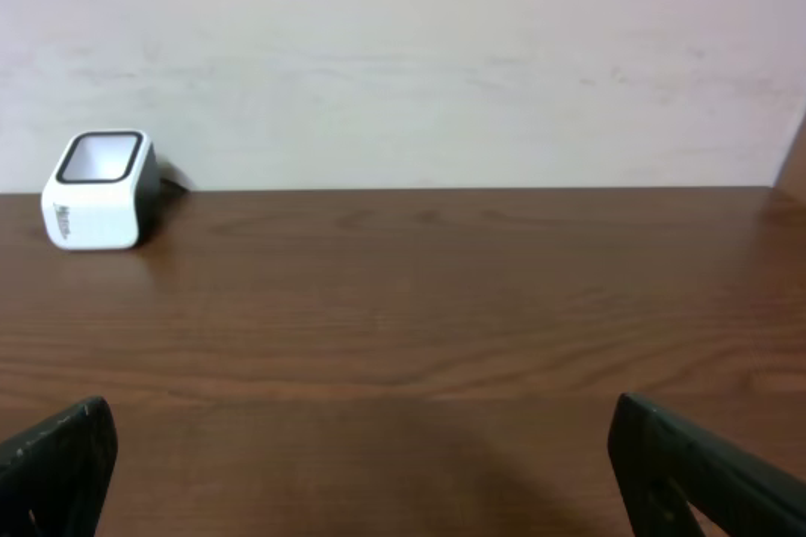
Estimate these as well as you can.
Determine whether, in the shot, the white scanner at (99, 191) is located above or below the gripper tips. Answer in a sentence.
The white scanner at (99, 191) appears above the gripper tips in the shot.

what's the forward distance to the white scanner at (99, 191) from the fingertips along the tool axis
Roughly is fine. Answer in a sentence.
The approach depth from the fingertips to the white scanner at (99, 191) is about 36 centimetres.

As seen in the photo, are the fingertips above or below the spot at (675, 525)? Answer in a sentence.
In the photo, the fingertips are above the spot at (675, 525).

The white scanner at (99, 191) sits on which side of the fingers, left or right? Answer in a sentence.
The side of the gripper that the white scanner at (99, 191) is on is the left.

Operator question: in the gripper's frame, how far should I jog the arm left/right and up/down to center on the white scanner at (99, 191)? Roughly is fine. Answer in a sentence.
The in-plane displacement from the gripper axis to the white scanner at (99, 191) amounts to 24 centimetres to the left and 6 centimetres down.

